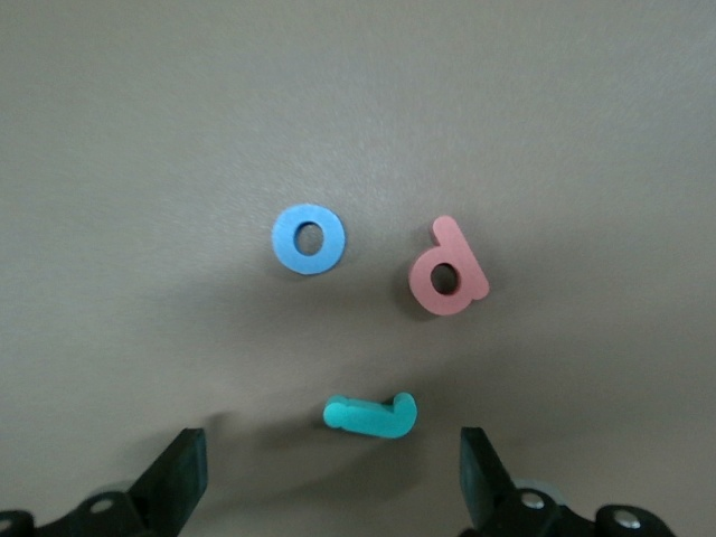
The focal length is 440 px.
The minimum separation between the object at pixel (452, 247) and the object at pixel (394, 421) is 31 mm.
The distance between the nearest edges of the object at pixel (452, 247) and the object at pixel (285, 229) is 25 mm.
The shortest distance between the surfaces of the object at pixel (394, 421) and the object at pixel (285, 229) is 44 mm.
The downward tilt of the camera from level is 86°.
